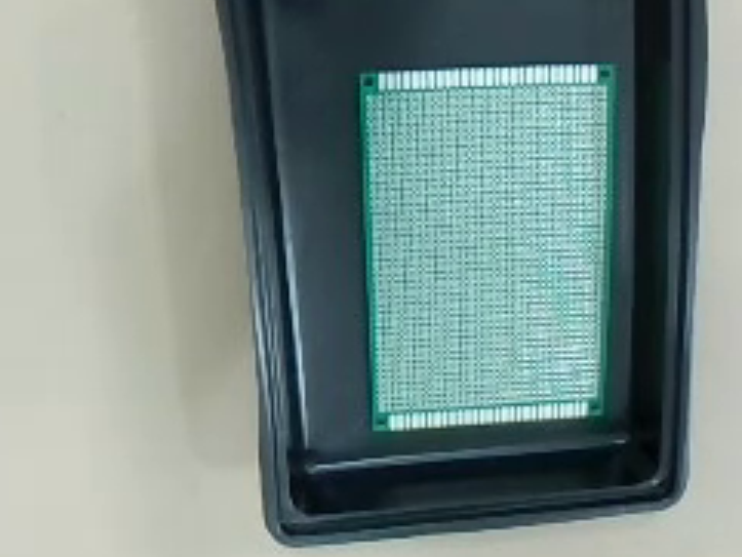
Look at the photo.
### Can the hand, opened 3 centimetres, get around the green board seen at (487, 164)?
no

